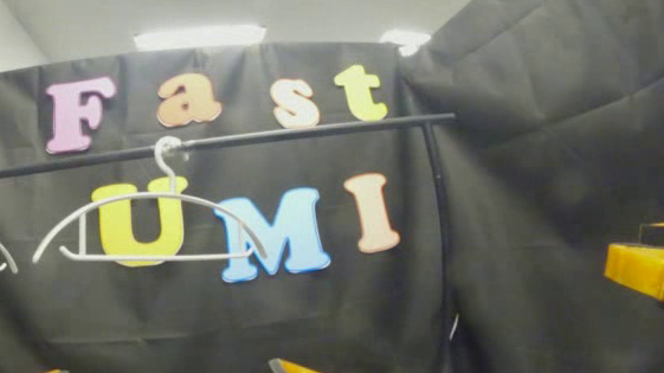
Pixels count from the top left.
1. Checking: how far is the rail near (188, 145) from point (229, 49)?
1.108 metres
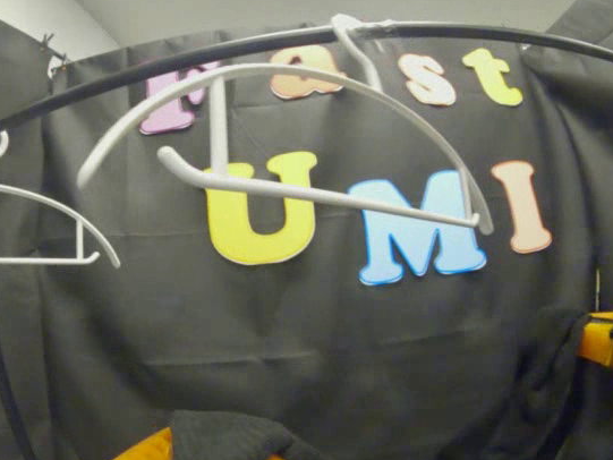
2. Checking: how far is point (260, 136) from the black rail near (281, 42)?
0.774 metres
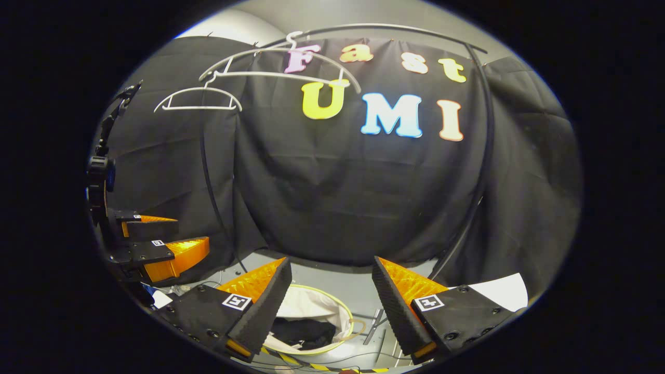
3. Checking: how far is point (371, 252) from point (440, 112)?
1.130 metres
